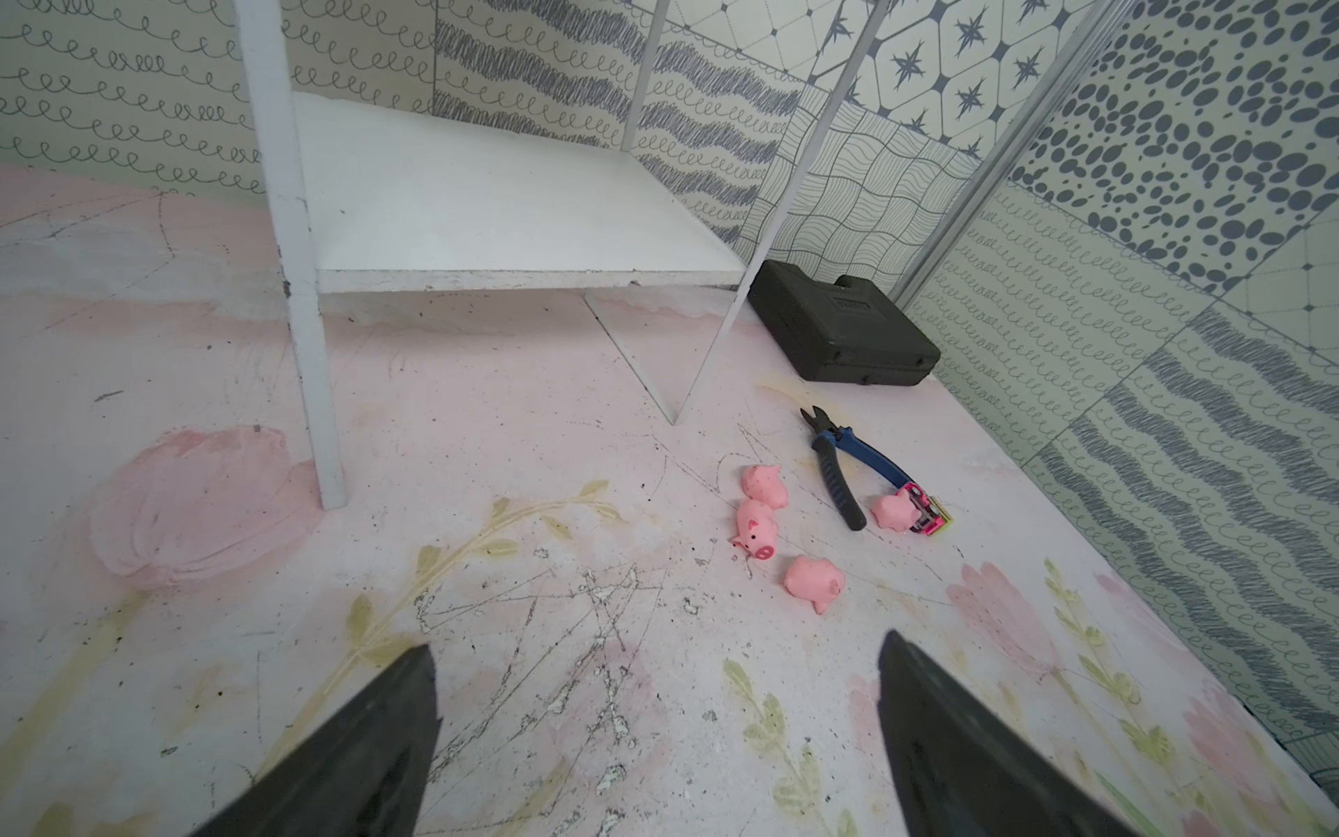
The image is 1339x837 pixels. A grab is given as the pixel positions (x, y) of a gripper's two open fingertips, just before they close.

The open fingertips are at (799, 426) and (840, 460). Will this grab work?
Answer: Yes

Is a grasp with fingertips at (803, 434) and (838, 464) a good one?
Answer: Yes

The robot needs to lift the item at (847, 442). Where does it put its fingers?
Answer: [[796, 427], [847, 472]]

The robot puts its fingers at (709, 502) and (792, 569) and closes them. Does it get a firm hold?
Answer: No

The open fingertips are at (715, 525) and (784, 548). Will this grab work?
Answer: Yes

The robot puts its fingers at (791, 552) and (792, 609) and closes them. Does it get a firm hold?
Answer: Yes

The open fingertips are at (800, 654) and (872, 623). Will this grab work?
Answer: No

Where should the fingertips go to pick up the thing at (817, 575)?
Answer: [[810, 553], [810, 628]]

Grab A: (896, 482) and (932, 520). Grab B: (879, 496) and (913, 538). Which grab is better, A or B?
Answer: B

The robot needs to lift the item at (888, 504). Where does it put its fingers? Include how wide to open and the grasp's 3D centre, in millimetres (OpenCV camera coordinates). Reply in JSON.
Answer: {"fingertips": [[878, 483], [921, 547]], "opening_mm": 72, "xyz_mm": [245, 102, 481]}

